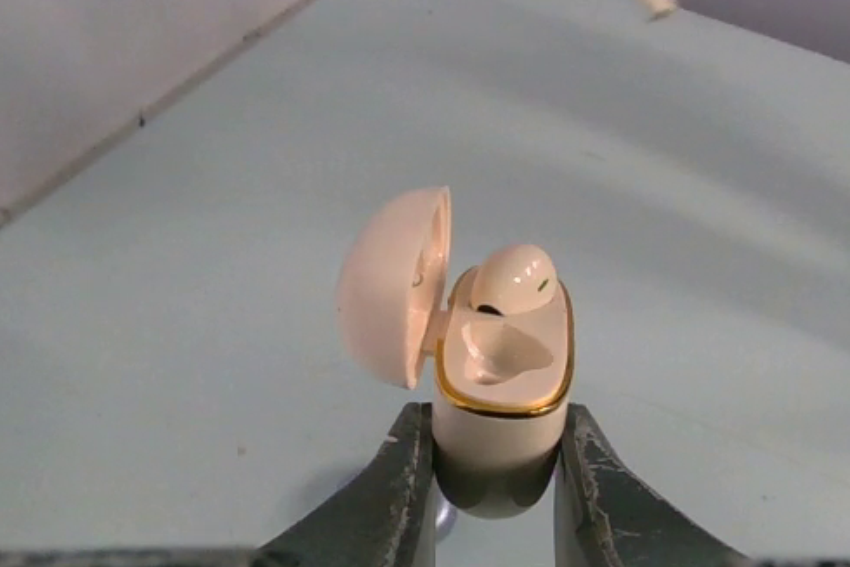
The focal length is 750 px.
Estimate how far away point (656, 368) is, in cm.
46.6
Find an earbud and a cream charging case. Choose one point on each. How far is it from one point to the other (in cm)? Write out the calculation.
Earbud: pixel (517, 283), depth ≈ 13.4 cm
Cream charging case: pixel (502, 354), depth ≈ 13.0 cm
Gap in the image plane ≈ 1.3 cm
Depth gap = 13.4 - 13.0 = 0.4 cm
Total distance = √(gap in the image plane² + depth gap²) = √(1.3² + 0.4²) = 1.4 cm
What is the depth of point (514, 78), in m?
0.634
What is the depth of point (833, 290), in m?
0.514
